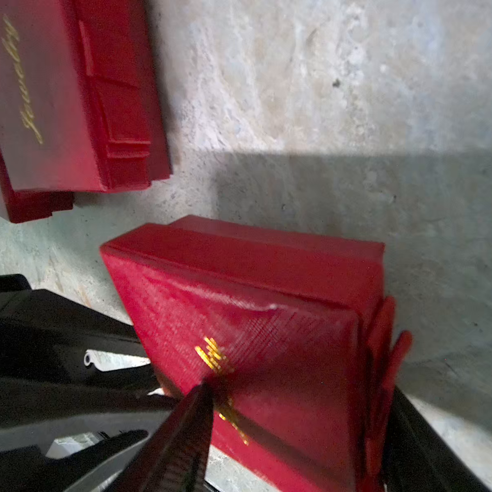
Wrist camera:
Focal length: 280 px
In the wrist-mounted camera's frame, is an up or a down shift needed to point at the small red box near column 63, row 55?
Up.

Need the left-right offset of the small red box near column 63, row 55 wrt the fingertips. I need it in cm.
Left by 8.2 cm.

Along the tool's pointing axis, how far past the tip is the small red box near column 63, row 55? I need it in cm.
About 5.3 cm.

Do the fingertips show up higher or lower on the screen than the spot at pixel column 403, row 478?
Higher.

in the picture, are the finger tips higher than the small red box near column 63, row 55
No.

